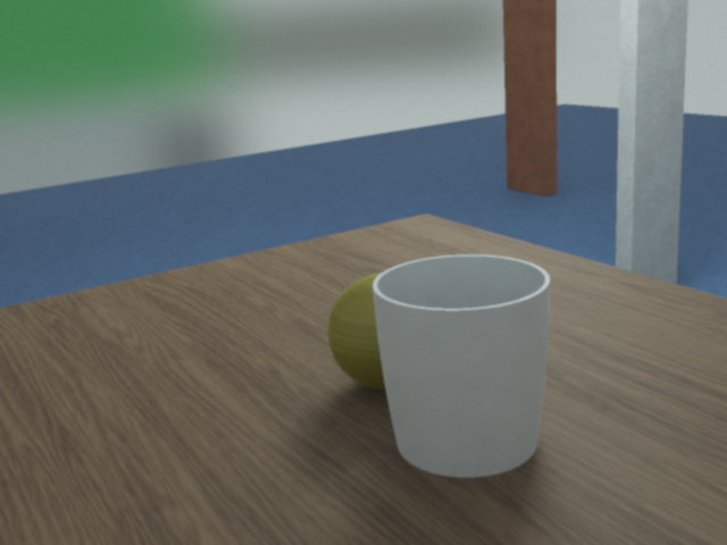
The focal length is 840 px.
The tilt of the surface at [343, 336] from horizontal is 77 degrees.
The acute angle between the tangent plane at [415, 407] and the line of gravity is 6 degrees.
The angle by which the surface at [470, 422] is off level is 84 degrees.
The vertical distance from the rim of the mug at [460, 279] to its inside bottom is 0.083 m.
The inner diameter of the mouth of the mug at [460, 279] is 0.079 m.
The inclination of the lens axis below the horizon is 17 degrees.
